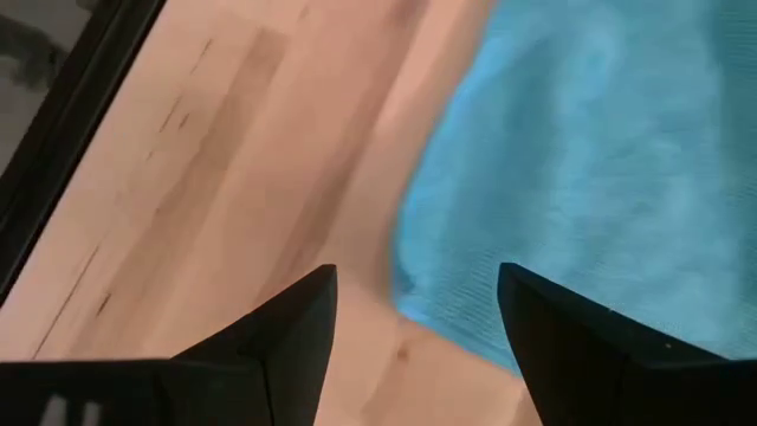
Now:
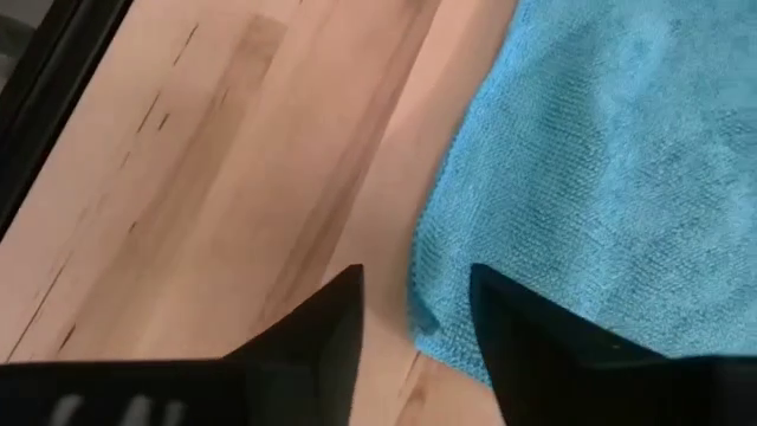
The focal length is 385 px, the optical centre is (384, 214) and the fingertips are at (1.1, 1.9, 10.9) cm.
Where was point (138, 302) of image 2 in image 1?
[161, 277]
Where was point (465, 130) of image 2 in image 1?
[443, 128]
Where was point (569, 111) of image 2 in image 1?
[533, 112]
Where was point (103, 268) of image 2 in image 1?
[132, 247]
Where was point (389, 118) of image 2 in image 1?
[377, 118]
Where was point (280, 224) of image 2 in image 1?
[282, 211]
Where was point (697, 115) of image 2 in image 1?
[646, 115]
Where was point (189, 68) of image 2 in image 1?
[204, 76]
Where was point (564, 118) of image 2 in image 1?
[529, 118]
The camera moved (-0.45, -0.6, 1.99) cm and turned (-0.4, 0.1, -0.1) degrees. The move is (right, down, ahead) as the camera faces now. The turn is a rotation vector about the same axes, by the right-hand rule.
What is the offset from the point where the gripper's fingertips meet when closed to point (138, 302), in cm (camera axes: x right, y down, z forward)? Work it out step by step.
Match in image 1: (161, 277)
Lens distortion: small
Corrected for the turn = (161, 277) rotated by (0.4, -0.1, 0.1) degrees = (160, 274)
Parallax in y = 274 − 302 = -28 px
Pixels from centre = 274 − 214 = 60 px
Depth = (focal length × move down − pixels from centre × move ahead) ÷ parallax = (385 × (-0.6) − 60 × 1.99) ÷ (-28) = (-231 − 119.4) ÷ (-28) = -350.4 ÷ (-28) = 12.5 cm
Right of the camera = (x − centre x) × depth ÷ focal length = (138 − 384) × 12.5 ÷ 385 = -8.0 cm
Down from the camera = (y − centre y) × depth ÷ focal length = (302 − 214) × 12.5 ÷ 385 = 2.9 cm
Offset = (right, down, depth) − fingertips = (-8.0, 2.9, 12.5) − (1.1, 1.9, 10.9) = (-9.1, 1.0, 1.6) cm
Between the fingers? no
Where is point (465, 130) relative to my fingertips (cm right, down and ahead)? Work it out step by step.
Match in image 1: (443, 128)
Lens distortion: small
Corrected for the turn = (443, 128) rotated by (0.4, -0.1, 0.1) degrees = (443, 125)
Parallax in x = 443 − 465 = -22 px
Pixels from centre = 443 − 384 = 59 px
Depth = (focal length × move right − pixels from centre × move ahead) ÷ parallax = (385 × (-0.45) − 59 × 1.99) ÷ (-22) = (-173.25 − 117.41) ÷ (-22) = -290.66 ÷ (-22) = 13.2 cm
Right of the camera = (x − centre x) × depth ÷ focal length = (465 − 384) × 13.2 ÷ 385 = 2.8 cm
Down from the camera = (y − centre y) × depth ÷ focal length = (130 − 214) × 13.2 ÷ 385 = -2.9 cm
Offset = (right, down, depth) − fingertips = (2.8, -2.9, 13.2) − (1.1, 1.9, 10.9) = (1.7, -4.8, 2.3) cm
Between the fingers? no
